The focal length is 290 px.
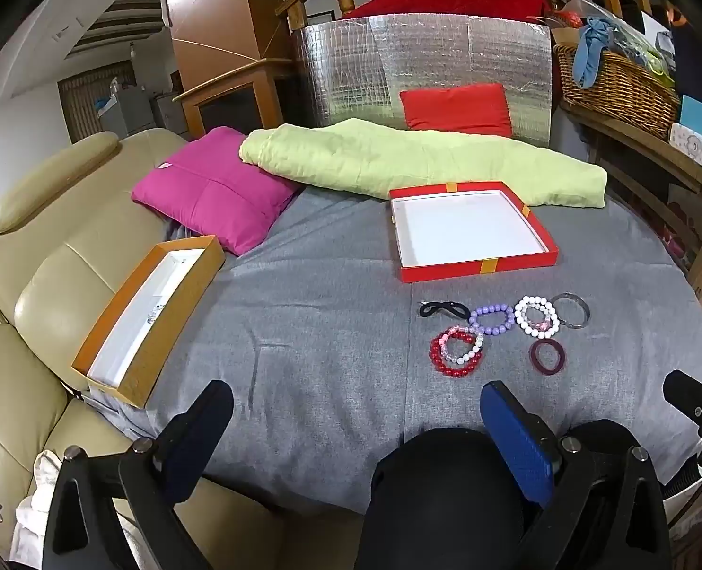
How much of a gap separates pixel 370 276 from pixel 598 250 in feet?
1.532

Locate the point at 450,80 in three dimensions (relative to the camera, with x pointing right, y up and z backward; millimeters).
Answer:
(383, 806, -880)

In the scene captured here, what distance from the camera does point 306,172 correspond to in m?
0.612

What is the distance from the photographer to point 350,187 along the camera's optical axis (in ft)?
2.032

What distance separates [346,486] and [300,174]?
601mm

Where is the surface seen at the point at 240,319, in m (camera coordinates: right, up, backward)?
(-0.179, -0.054, -0.443)

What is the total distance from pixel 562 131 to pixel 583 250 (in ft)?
2.885

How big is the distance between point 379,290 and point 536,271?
0.263m

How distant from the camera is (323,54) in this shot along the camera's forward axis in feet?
2.911

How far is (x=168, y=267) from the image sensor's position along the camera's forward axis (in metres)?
0.564

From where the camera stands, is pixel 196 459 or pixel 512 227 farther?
pixel 512 227

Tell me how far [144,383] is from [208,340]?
13.9 centimetres

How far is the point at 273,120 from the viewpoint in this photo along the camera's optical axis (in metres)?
0.935

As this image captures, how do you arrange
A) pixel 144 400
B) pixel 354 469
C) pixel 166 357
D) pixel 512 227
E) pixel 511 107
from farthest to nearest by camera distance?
pixel 511 107, pixel 512 227, pixel 166 357, pixel 144 400, pixel 354 469

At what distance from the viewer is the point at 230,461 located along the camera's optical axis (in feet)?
1.001

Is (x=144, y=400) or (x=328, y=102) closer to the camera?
(x=144, y=400)

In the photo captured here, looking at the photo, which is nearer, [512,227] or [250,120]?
[512,227]

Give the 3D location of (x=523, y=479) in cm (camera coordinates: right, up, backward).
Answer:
(5.2, -5.8, -6.1)

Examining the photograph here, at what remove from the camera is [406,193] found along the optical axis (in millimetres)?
610

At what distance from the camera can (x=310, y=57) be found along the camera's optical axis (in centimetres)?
90.0

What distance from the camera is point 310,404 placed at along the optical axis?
324 millimetres

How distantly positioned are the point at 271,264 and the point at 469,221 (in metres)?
0.389

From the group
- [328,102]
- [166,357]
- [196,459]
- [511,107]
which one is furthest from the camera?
[328,102]
